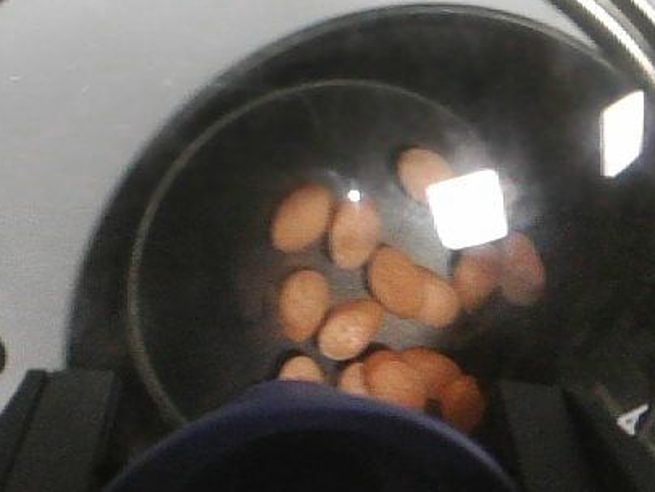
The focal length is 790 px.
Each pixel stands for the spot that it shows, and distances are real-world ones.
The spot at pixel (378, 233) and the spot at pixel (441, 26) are 7.6cm apart.
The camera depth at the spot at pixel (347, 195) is 27.1cm.
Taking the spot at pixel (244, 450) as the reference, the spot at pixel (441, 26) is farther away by 13.1cm.
